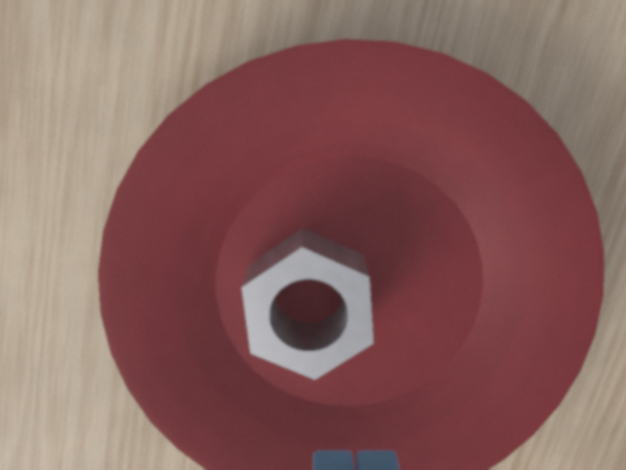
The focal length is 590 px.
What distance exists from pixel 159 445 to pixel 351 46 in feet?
0.525

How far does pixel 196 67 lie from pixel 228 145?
0.027m

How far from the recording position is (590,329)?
0.192 metres

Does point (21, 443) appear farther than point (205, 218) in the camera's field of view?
Yes

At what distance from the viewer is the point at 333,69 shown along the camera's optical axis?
0.169 m

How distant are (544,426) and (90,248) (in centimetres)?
17.7

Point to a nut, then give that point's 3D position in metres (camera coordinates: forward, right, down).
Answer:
(308, 338), at (0.193, -0.002, 0.034)

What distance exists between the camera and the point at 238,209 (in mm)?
192

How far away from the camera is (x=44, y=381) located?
21.6 centimetres

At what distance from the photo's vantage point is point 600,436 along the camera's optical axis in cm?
22.2

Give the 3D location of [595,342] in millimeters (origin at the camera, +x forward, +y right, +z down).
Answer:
(211, 101, 39)

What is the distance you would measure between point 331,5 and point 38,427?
0.599ft

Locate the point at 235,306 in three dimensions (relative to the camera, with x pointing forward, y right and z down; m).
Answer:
(0.202, -0.027, 0.024)

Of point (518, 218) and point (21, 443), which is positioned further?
point (21, 443)

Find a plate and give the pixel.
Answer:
(385, 189)

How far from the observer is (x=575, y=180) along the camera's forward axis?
0.580ft

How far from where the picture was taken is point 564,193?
17.9 centimetres

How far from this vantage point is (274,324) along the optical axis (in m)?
0.188

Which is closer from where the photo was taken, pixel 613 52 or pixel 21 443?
pixel 613 52
